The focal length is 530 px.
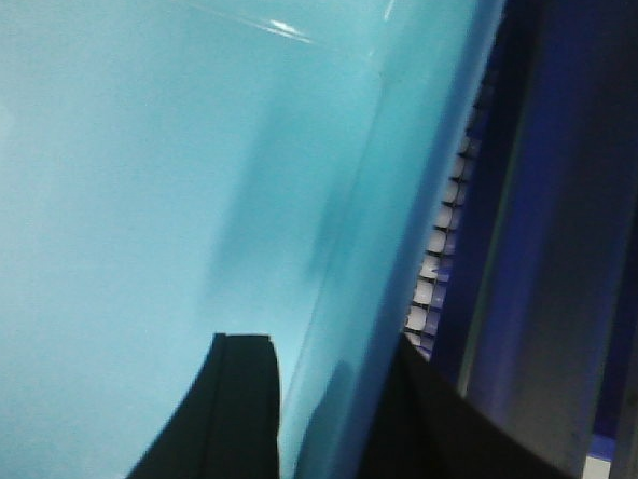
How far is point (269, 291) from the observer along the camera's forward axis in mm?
177

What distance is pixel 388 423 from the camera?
0.081 meters

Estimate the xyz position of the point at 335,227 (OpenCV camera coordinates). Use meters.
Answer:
(0.006, -0.004, 0.177)

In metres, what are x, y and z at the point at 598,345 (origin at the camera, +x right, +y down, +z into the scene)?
(0.080, 0.030, 0.157)

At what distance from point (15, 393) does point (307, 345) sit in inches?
3.72

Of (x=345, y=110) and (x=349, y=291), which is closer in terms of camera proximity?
(x=349, y=291)

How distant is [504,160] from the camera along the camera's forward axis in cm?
16.6

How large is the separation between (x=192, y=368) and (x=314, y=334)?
4.3 centimetres

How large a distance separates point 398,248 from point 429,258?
10.1 centimetres

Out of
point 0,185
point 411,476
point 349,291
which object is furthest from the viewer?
point 0,185

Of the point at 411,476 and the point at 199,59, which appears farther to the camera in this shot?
the point at 199,59

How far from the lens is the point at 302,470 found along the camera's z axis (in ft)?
0.304

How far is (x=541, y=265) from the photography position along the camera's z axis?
0.158 m

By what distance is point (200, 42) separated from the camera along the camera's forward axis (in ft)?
0.590

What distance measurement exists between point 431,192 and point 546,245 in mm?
89

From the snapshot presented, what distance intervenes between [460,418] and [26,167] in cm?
16.1

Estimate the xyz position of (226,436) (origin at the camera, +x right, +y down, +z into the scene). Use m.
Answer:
(-0.013, 0.027, 0.075)

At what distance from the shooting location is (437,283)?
17.6 centimetres

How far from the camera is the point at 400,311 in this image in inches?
3.29

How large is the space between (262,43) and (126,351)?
0.112m

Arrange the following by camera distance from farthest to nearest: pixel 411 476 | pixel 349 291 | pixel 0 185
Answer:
1. pixel 0 185
2. pixel 349 291
3. pixel 411 476

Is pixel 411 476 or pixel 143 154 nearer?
pixel 411 476

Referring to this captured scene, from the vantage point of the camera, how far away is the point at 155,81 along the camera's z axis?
7.07 inches
